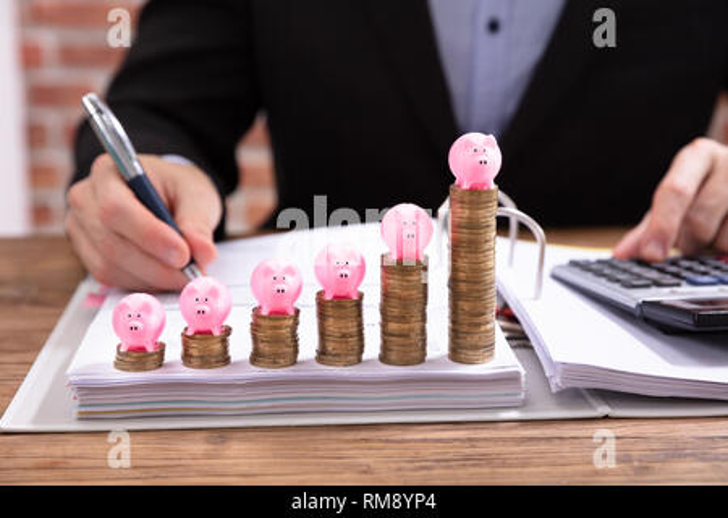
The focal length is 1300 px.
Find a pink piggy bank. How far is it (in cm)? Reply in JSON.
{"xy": [138, 322], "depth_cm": 60.9}
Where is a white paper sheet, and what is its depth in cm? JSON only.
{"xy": [308, 371], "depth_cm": 60.1}
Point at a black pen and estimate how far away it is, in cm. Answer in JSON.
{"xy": [130, 164], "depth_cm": 75.0}
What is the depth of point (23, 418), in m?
0.598
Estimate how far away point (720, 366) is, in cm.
62.4
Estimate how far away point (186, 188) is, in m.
0.823
